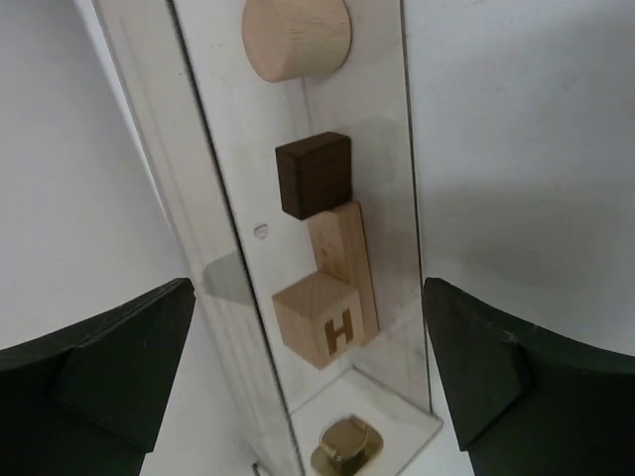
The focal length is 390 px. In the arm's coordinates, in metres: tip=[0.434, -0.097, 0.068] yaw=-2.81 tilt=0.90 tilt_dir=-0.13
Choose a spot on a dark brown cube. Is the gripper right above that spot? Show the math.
Dark brown cube: pixel (314, 164)
Where the gripper would land: (385, 243)
Gap right in the image ≈ -0.025 m
Gap up in the image ≈ 0.036 m
Image right, in the arm's axes = (cos(yaw), sin(yaw)) = (cos(-2.81), sin(-2.81)) = (-0.946, -0.326)
Image up, in the arm's axes = (-sin(yaw), cos(yaw)) = (0.326, -0.946)
Move = gap right · image right + gap up · image up = -0.025 · (-0.946, -0.326) + 0.036 · (0.326, -0.946) = (0.035, -0.026) m
New position = tip + move = (0.434, -0.097) + (0.035, -0.026) = (0.469, -0.123) m
Distance to move = √(0.035² + (-0.026)²) = 0.044 m
Lined up (within 0.02 m)? 0.044 ≥ 0.02, so no
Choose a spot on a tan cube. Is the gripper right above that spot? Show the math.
Tan cube: pixel (318, 309)
Where the gripper would land: (385, 243)
Gap right in the image ≈ -0.009 m
Gap up in the image ≈ -0.026 m
Image right, in the arm's axes = (cos(yaw), sin(yaw)) = (cos(-2.81), sin(-2.81)) = (-0.946, -0.326)
Image up, in the arm's axes = (-sin(yaw), cos(yaw)) = (0.326, -0.946)
Move = gap right · image right + gap up · image up = -0.009 · (-0.946, -0.326) + (-0.026) · (0.326, -0.946) = (0.000, 0.028) m
New position = tip + move = (0.434, -0.097) + (0.000, 0.028) = (0.434, -0.069) m
Distance to move = √(0.000² + 0.028²) = 0.028 m
Lined up (within 0.02 m)? 0.028 ≥ 0.02, so no
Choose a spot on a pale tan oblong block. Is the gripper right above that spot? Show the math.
Pale tan oblong block: pixel (312, 47)
Where the gripper would land: (385, 243)
Gap right in the image ≈ -0.026 m
Gap up in the image ≈ 0.080 m
Image right, in the arm's axes = (cos(yaw), sin(yaw)) = (cos(-2.81), sin(-2.81)) = (-0.946, -0.326)
Image up, in the arm's axes = (-sin(yaw), cos(yaw)) = (0.326, -0.946)
Move = gap right · image right + gap up · image up = -0.026 · (-0.946, -0.326) + 0.080 · (0.326, -0.946) = (0.051, -0.067) m
New position = tip + move = (0.434, -0.097) + (0.051, -0.067) = (0.485, -0.164) m
Distance to move = √(0.051² + (-0.067)²) = 0.084 m
Lined up (within 0.02 m)? 0.084 ≥ 0.02, so no
